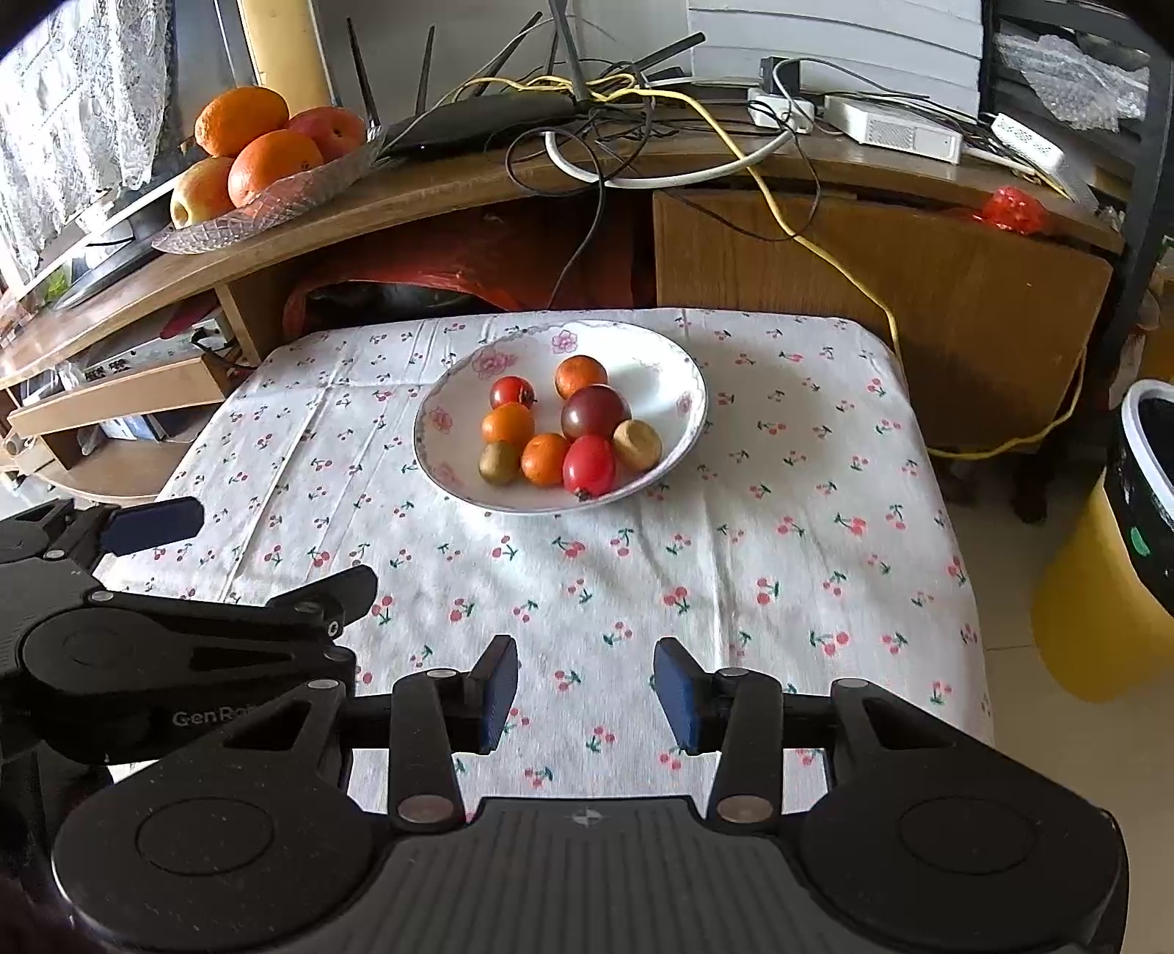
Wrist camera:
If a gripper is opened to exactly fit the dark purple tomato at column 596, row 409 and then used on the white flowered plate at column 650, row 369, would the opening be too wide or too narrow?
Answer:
too narrow
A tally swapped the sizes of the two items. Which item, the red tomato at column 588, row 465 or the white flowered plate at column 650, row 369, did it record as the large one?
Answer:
the red tomato
